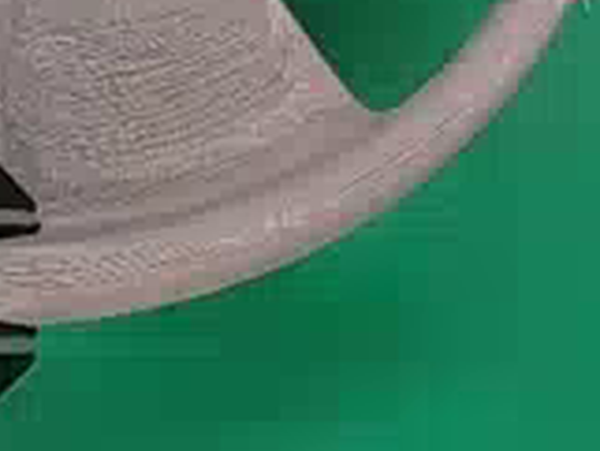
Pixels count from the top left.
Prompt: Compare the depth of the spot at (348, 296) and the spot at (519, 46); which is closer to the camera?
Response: spot at (519, 46)

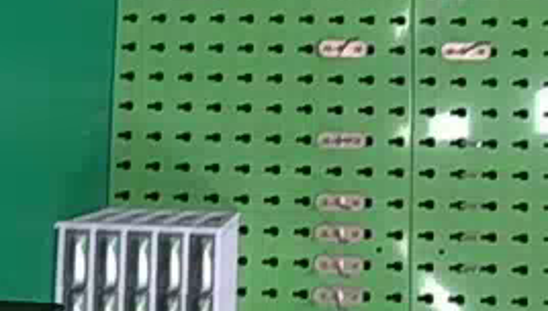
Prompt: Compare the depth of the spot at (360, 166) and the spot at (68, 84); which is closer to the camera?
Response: spot at (68, 84)

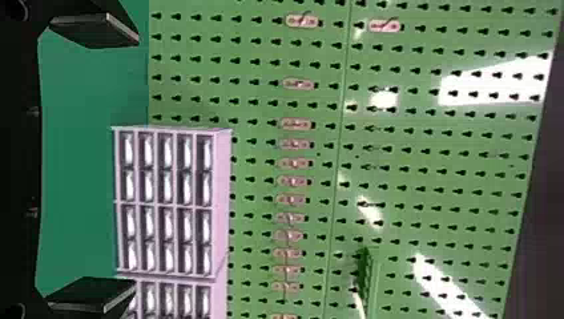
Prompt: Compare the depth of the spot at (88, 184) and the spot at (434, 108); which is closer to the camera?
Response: spot at (88, 184)

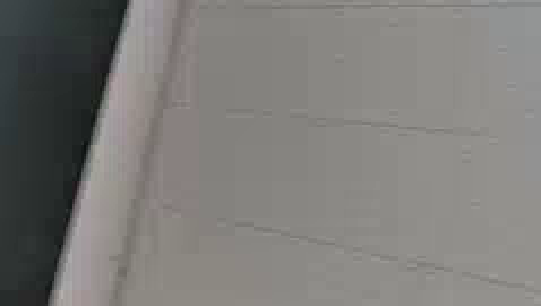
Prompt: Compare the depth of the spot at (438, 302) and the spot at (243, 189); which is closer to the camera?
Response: spot at (438, 302)

